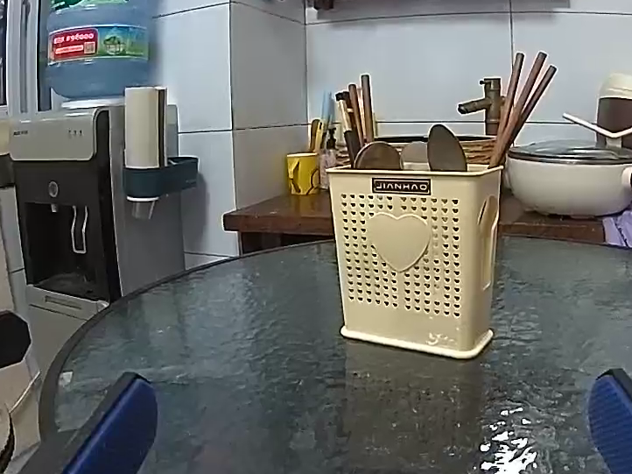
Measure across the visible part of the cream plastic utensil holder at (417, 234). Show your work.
Real size ≈ 15.8 cm
Edge pixels: (414, 168), (414, 350)
Size in pixels = 350 − 168 = 182 px
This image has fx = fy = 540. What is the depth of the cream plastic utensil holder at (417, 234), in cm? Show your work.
Distance from the camera = focal length × real size / size in pixels = 540 × 15.8 / 182 = 46.9 cm
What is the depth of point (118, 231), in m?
1.06
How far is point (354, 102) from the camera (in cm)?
52.2
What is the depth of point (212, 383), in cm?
40.7
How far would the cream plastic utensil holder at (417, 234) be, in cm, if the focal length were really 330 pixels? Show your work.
Distance from the camera = focal length × real size / size in pixels = 330 × 15.8 / 182 = 28.6 cm
